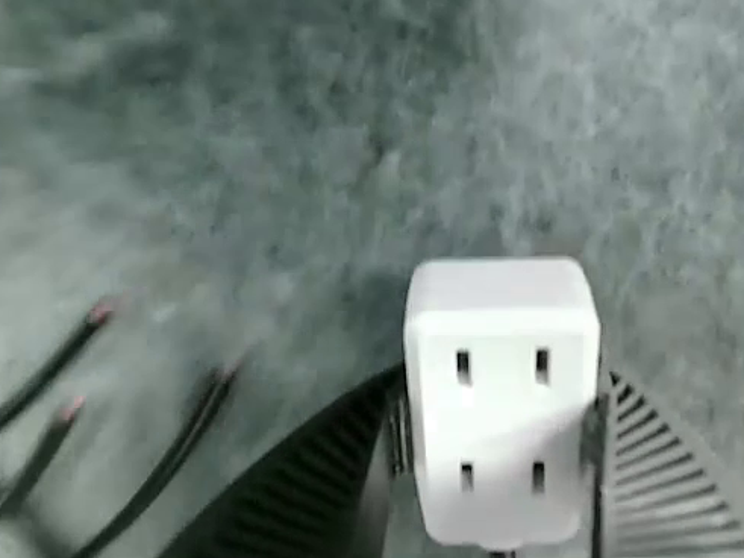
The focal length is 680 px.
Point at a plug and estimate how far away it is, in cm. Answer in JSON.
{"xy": [500, 331], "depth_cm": 10.5}
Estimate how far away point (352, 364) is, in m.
0.140
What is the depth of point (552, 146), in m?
0.119
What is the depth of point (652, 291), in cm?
13.0
